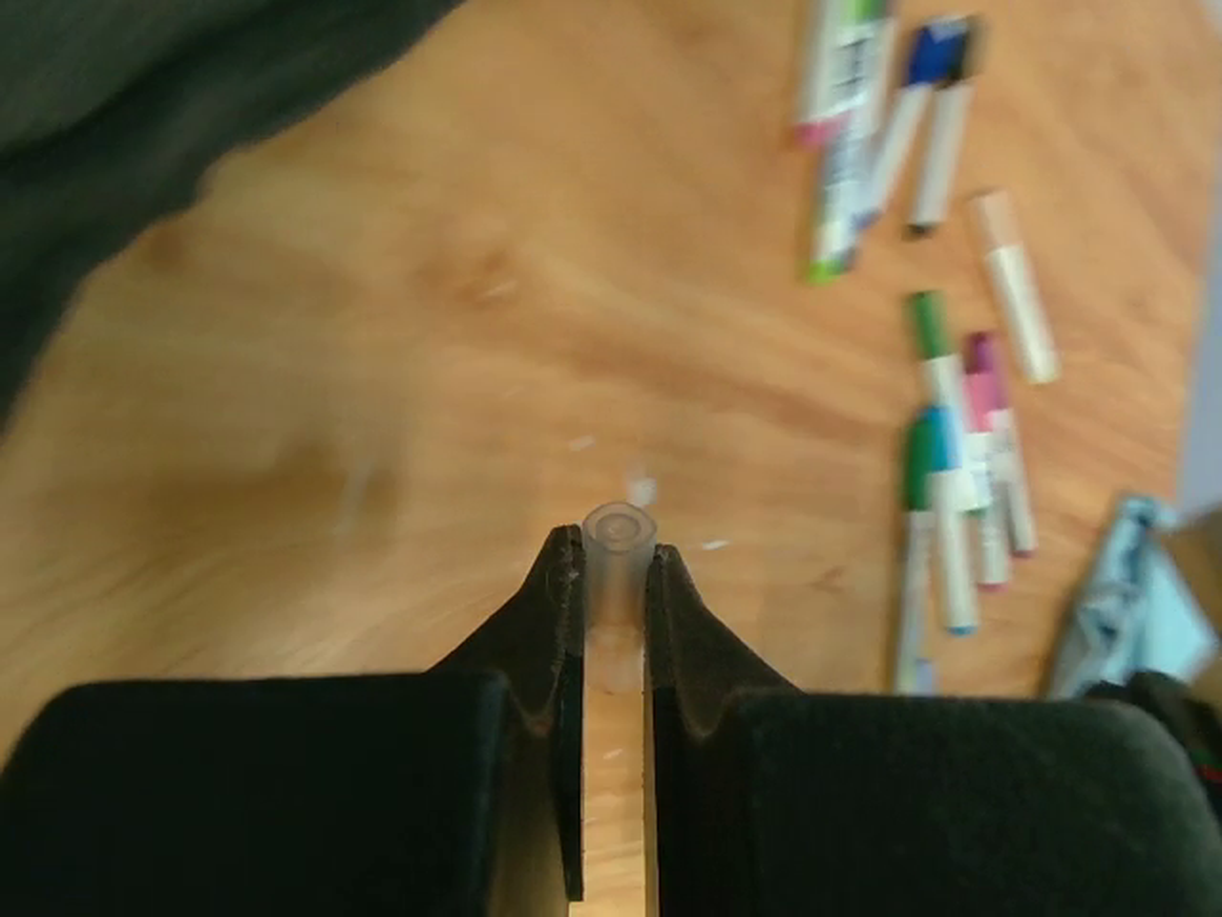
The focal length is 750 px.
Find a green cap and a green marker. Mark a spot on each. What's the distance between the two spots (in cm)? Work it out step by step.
Green cap: pixel (927, 304), depth ≈ 33.6 cm
Green marker: pixel (913, 673), depth ≈ 35.1 cm
Difference across the image ≈ 17.1 cm
Depth difference = 35.1 − 33.6 = 1.5 cm
Distance = √(difference across the image² + depth difference²) = √(17.1² + 1.5²) = 17.2 cm
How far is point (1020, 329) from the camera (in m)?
0.404
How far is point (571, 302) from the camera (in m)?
0.220
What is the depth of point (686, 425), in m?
0.254
